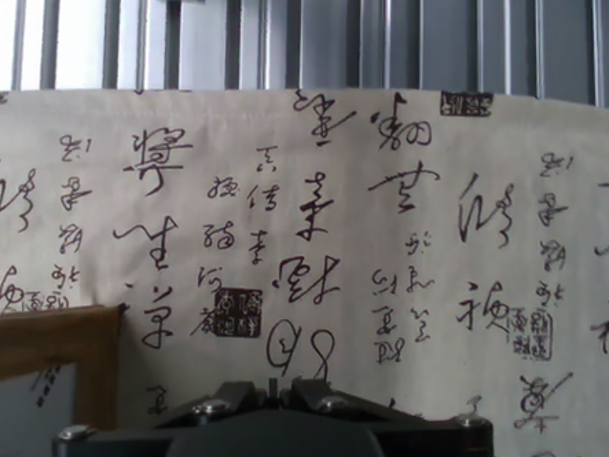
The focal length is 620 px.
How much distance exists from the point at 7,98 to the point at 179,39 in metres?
0.12

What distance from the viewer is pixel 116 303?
391 millimetres

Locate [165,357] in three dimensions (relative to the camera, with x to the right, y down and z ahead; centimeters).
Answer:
(-8.8, 8.1, 39.2)

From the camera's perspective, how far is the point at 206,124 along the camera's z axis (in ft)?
1.30

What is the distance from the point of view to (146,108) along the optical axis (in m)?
0.40

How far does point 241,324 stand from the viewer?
1.294ft

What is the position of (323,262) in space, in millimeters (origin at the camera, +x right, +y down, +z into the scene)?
(12, 22, 398)

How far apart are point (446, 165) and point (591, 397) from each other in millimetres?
171

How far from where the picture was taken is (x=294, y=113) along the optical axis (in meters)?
0.40

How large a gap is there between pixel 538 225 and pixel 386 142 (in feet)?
0.36

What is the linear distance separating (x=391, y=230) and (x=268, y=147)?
95mm

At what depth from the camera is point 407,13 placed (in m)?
0.41

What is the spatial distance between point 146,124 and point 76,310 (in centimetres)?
12.4

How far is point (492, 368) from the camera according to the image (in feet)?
1.31

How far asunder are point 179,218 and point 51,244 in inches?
3.25

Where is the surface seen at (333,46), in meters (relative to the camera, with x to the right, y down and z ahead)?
(0.019, -0.121, 0.412)

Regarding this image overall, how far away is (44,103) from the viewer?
39.4cm

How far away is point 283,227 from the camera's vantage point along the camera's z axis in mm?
398
